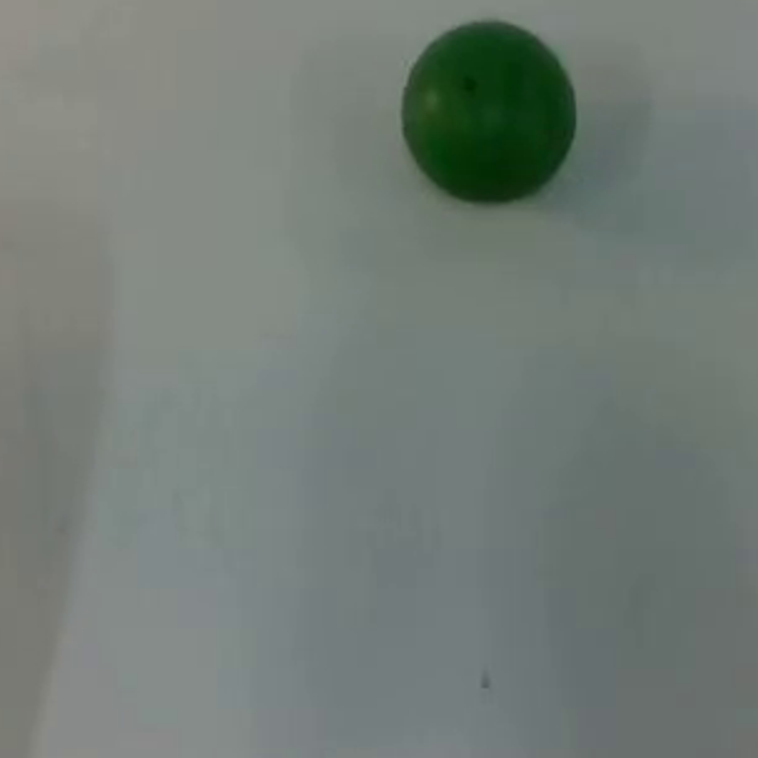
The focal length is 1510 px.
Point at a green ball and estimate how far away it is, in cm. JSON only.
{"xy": [487, 108], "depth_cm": 36.9}
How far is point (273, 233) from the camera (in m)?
0.400
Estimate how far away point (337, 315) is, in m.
0.393
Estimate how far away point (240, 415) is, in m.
0.386
